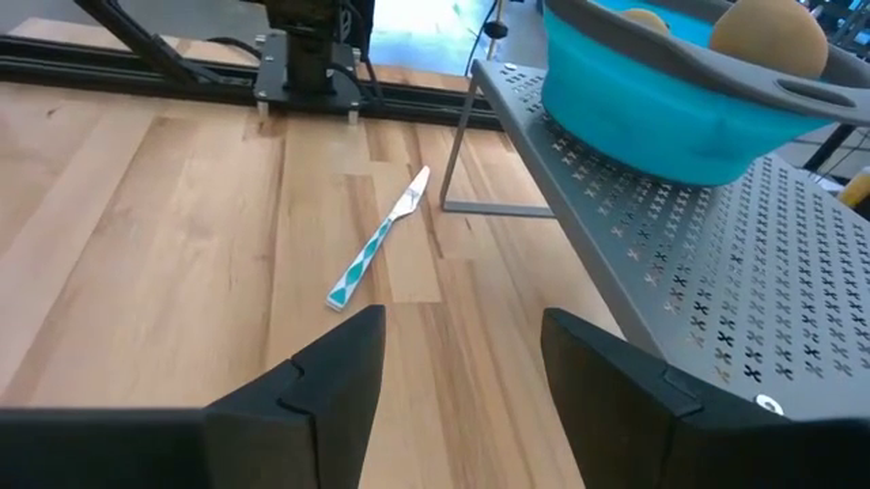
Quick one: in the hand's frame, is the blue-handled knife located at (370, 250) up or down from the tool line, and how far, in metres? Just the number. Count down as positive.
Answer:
+0.082
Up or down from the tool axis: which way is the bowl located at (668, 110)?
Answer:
up
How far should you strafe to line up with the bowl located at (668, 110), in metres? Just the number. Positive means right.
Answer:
+0.105
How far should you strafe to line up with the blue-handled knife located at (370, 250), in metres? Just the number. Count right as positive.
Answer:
-0.065
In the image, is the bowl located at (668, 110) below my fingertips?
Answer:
no
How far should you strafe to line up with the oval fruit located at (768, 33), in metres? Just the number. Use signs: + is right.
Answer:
+0.190
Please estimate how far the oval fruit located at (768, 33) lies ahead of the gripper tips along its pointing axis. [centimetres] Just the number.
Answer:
19.4
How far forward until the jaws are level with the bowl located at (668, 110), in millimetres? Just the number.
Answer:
129
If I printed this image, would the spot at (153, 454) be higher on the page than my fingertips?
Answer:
no
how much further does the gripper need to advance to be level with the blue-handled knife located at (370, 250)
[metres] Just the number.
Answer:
0.262
